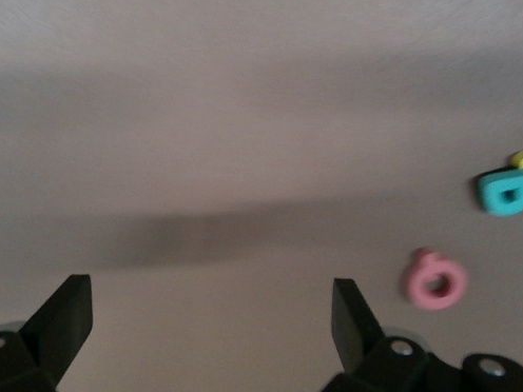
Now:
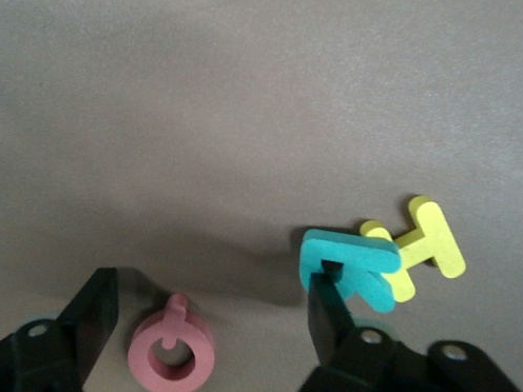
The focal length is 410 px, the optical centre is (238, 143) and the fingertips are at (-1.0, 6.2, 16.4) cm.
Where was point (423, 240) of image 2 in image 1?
out of view
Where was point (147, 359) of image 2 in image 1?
[421, 291]
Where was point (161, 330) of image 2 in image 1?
[423, 271]
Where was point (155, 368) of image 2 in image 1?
[429, 294]
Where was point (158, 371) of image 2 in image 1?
[432, 295]
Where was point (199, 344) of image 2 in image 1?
[452, 270]
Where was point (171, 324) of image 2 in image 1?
[428, 266]
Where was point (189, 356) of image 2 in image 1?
[447, 280]
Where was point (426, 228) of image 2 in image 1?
out of view
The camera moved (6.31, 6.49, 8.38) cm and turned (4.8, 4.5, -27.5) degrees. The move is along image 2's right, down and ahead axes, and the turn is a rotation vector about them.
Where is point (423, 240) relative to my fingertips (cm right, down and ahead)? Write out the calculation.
In image 1: out of view, so can't triangulate
Estimated depth ≈ 14.6 cm
Right of the camera = (x - centre x) · depth / focal length = (423 - 238) · 14.6 / 410 = 6.6 cm
Down from the camera = (y - centre y) · depth / focal length = (240 - 143) · 14.6 / 410 = 3.5 cm
From the fingertips = (right, down, depth) - fingertips = (6.6, 3.5, 14.6) - (-1.0, 6.2, 16.4) = (7.6, -2.7, -1.8) cm
If I closed now, would that point be between the fingertips? no
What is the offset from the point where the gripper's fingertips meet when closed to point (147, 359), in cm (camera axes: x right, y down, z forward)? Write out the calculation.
In image 1: (421, 291)
Lens distortion: small
Without the rotation = (421, 291) rotated by (-4.8, -4.5, 27.5) degrees = (294, 388)
Disparity in x = 294 - 147 = 147 px
Pixels from centre = 294 - 238 = 56 px
Depth = (focal length · move right - pixels from centre · move ahead) / disparity = (410 · 6.31 - 56 · 8.38) / 147 = (2587.1 - 469.28) / 147 = 2117.82 / 147 = 14.4 cm
Right of the camera = (x - centre x) · depth / focal length = (147 - 238) · 14.4 / 410 = -3.2 cm
Down from the camera = (y - centre y) · depth / focal length = (359 - 143) · 14.4 / 410 = 7.6 cm
From the fingertips = (right, down, depth) - fingertips = (-3.2, 7.6, 14.4) - (-1.0, 6.2, 16.4) = (-2.2, 1.4, -2.0) cm
If I closed now, would that point be between the fingertips? maybe
